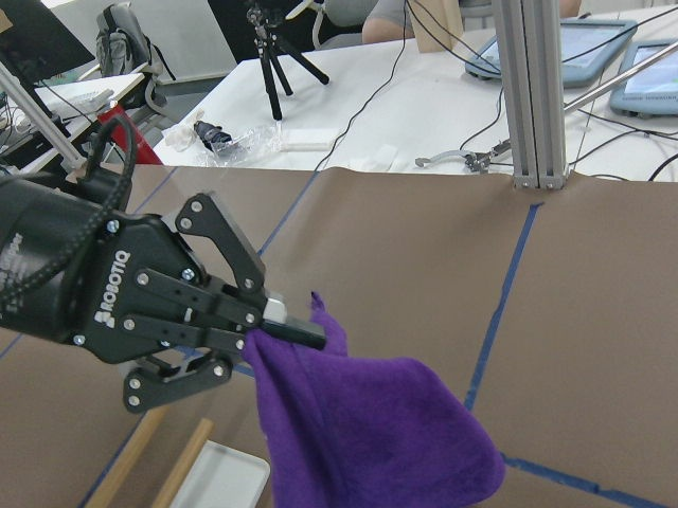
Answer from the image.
From the camera, how far is the spot at x=101, y=134, in centimetres? Return JSON. Answer: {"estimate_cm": 31.2}
Could you check if the spot at x=275, y=52 is closer to the camera than 200 centimetres? Return JSON. Answer: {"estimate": true}
Compared with the spot at x=468, y=135, is the spot at x=654, y=378 farther from the camera? Return JSON. Answer: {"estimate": false}
What's the range from the camera to the spot at x=134, y=295, in centimetres? Return JSON. Answer: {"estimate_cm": 26.4}
Give me the range from the camera to the spot at x=261, y=389. Give it in centimetres. Return JSON. Answer: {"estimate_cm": 26.5}
